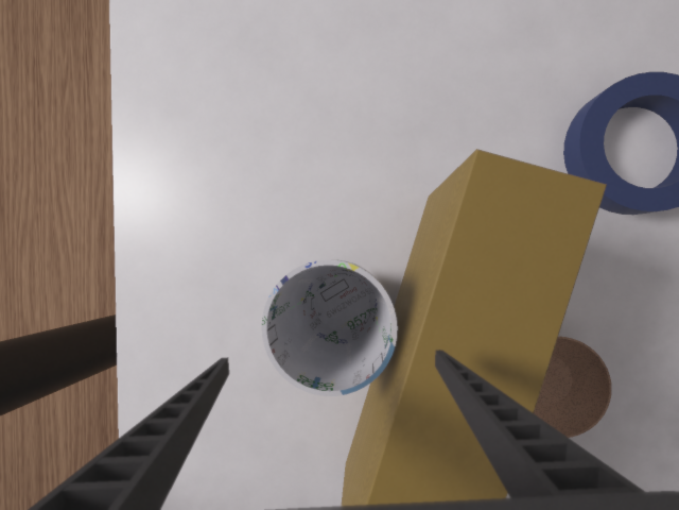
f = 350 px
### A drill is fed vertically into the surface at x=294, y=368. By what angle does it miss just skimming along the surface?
approximately 0°

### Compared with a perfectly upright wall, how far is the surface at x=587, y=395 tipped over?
approximately 50°

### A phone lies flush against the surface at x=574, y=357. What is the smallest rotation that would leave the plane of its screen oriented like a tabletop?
approximately 39°

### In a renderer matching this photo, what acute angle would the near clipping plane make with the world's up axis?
approximately 85°

